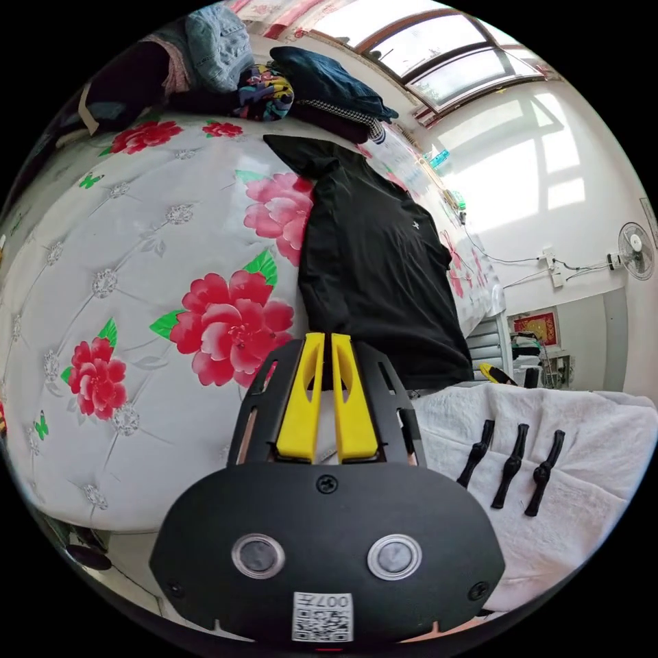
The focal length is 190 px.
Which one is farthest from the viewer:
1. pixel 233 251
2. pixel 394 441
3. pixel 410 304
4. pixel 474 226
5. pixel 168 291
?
pixel 474 226

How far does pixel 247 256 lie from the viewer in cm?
20.7

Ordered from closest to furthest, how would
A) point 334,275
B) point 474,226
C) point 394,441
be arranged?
point 394,441 < point 334,275 < point 474,226

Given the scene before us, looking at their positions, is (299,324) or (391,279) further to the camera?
(391,279)

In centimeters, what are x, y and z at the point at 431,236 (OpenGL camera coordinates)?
(31.6, 31.1, -51.8)

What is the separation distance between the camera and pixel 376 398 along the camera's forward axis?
0.260ft

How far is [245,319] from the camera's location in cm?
19.7

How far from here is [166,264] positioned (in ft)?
0.50

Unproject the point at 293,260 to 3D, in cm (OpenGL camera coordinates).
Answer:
(-5.0, 9.9, -24.3)

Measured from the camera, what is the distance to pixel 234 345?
18.5cm

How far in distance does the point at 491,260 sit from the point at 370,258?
168.0 centimetres

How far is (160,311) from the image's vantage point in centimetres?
14.6

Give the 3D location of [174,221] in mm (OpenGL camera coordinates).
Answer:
(-186, 134, -159)

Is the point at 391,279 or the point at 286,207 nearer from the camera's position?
the point at 286,207

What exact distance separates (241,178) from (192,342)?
249 mm

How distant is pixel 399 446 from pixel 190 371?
18.6 centimetres

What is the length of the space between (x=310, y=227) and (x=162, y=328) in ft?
0.78

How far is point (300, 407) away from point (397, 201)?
2.062 ft

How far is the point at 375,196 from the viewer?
0.40 m

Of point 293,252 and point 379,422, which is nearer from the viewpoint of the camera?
point 379,422

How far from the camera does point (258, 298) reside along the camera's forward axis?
0.685 feet

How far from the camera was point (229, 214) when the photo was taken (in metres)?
0.20

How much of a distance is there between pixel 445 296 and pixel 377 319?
0.32 metres
